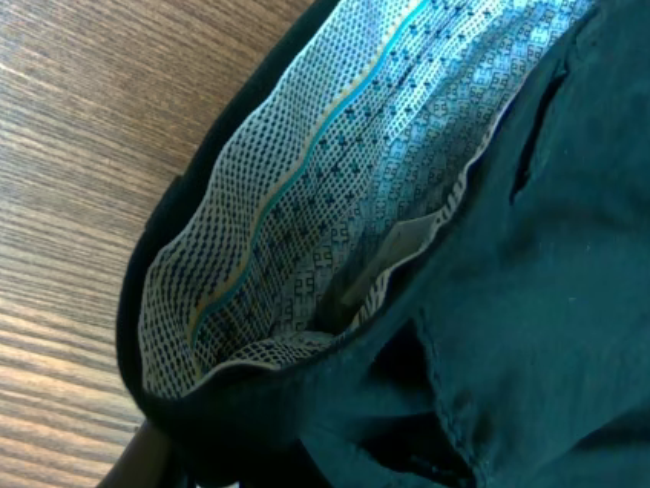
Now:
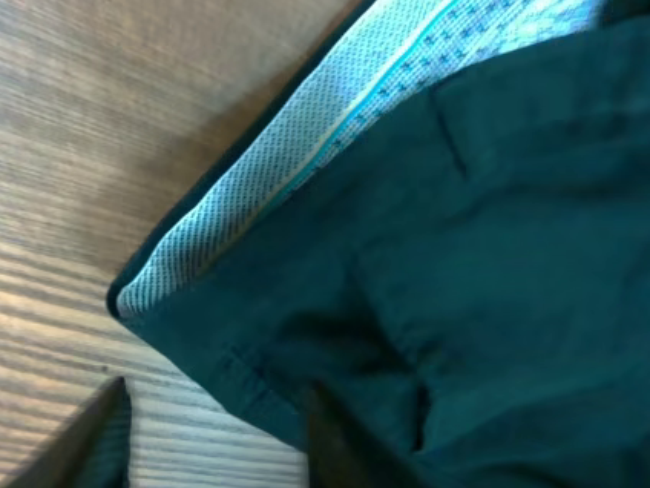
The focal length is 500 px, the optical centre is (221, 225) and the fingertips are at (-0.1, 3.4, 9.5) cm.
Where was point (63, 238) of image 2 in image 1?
[106, 309]
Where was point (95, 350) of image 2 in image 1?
[129, 412]
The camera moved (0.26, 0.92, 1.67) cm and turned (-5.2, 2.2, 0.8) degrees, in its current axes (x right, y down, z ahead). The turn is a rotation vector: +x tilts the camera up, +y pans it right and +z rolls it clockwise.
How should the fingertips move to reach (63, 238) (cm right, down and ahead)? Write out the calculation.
In image 1: (106, 309)
Lens distortion: small
With the camera's turn undone = (106, 309) rotated by (5.2, -2.2, -0.8) degrees = (88, 265)
Shift in y = 265 − 238 = 27 px
Pixels from centre = 265 − 225 = 40 px
Depth = (focal length × move down − pixels from centre × move ahead) ÷ shift = (500 × 0.92 − 40 × 1.67) ÷ 27 = (460 − 66.8) ÷ 27 = 393.2 ÷ 27 = 14.6 cm
Right of the camera = (x − centre x) × depth ÷ focal length = (63 − 221) × 14.6 ÷ 500 = -4.6 cm
Down from the camera = (y − centre y) × depth ÷ focal length = (238 − 225) × 14.6 ÷ 500 = 0.4 cm
From the fingertips = (right, down, depth) − fingertips = (-4.6, 0.4, 14.6) − (-0.1, 3.4, 9.5) = (-4.5, -3.0, 5.1) cm
If I closed now, would that point be between the fingertips? no
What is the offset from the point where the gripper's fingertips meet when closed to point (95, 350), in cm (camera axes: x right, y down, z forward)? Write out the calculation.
In image 1: (129, 412)
Lens distortion: small
With the camera's turn undone = (129, 412) rotated by (5.2, -2.2, -0.8) degrees = (114, 364)
Shift in x = 114 − 95 = 19 px
Pixels from centre = 114 − 221 = -107 px
Depth = (focal length × move right − pixels from centre × move ahead) ÷ shift = (500 × 0.26 − (-107) × 1.67) ÷ 19 = (130 − (-178.69)) ÷ 19 = 308.69 ÷ 19 = 16.2 cm
Right of the camera = (x − centre x) × depth ÷ focal length = (95 − 221) × 16.2 ÷ 500 = -4.1 cm
Down from the camera = (y − centre y) × depth ÷ focal length = (350 − 225) × 16.2 ÷ 500 = 4.0 cm
From the fingertips = (right, down, depth) − fingertips = (-4.1, 4.0, 16.2) − (-0.1, 3.4, 9.5) = (-4.0, 0.6, 6.7) cm
If I closed now, would that point be between the fingertips? no
